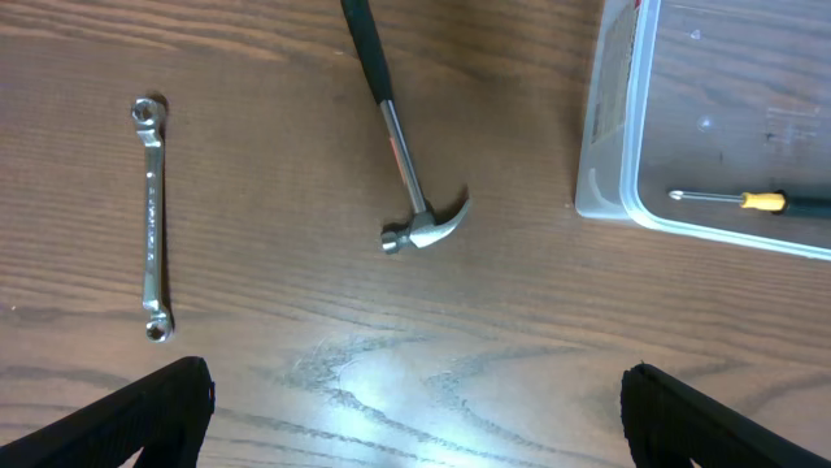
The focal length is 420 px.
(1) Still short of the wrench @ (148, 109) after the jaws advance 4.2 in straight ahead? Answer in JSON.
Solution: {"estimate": true}
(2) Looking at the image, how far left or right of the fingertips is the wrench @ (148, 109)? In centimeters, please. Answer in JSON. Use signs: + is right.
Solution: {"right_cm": -18.7}
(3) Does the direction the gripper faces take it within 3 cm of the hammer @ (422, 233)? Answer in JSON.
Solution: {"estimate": false}
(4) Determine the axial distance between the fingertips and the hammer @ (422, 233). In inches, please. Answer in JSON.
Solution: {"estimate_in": 7.2}
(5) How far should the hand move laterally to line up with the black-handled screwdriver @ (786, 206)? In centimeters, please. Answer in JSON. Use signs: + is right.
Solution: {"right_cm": 25.1}
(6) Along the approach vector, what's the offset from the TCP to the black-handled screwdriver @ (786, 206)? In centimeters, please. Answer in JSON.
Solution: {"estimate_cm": 19.4}
